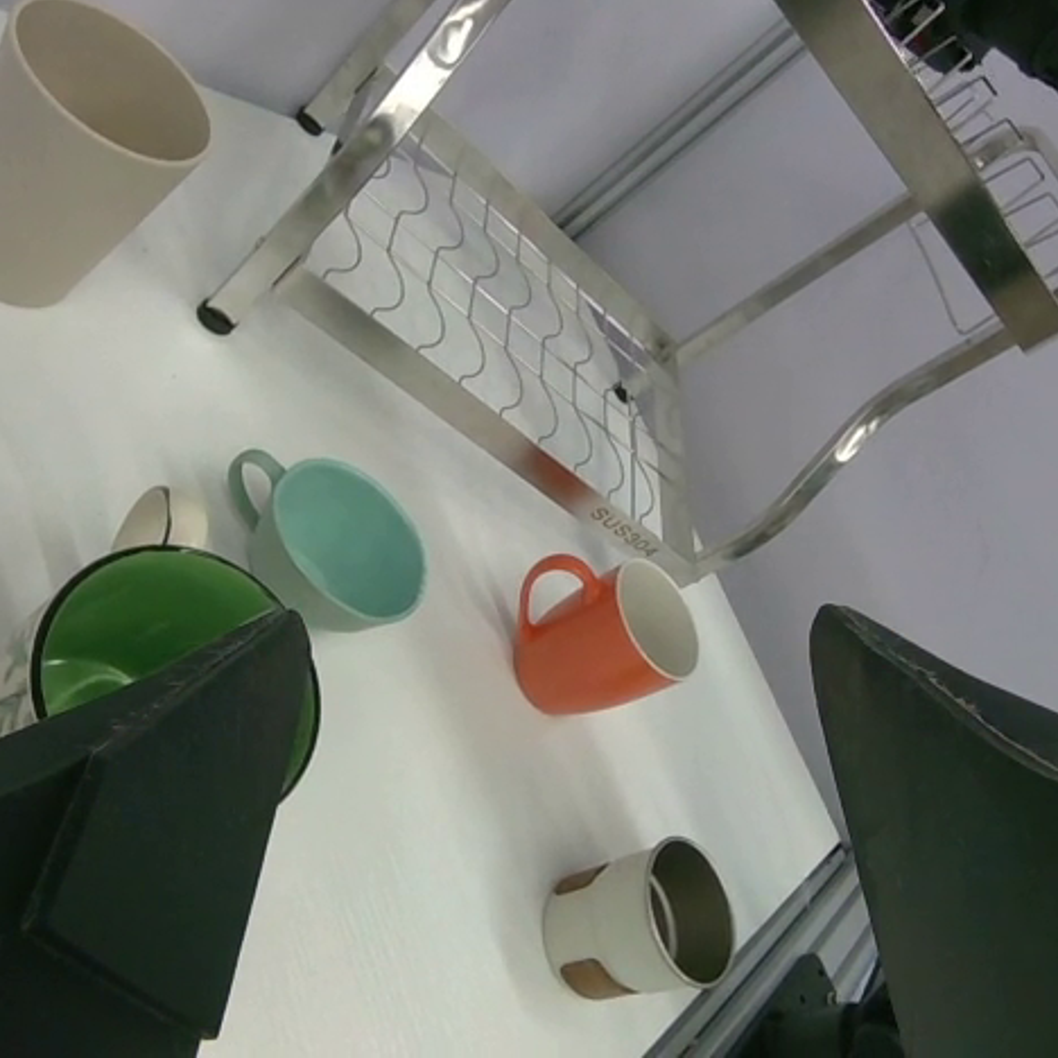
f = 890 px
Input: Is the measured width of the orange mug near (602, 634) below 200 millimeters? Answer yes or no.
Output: yes
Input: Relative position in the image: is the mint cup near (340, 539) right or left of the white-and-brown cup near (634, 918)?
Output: left
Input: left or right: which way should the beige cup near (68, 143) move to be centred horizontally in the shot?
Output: right
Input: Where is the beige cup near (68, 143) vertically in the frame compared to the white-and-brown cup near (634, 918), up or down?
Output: up
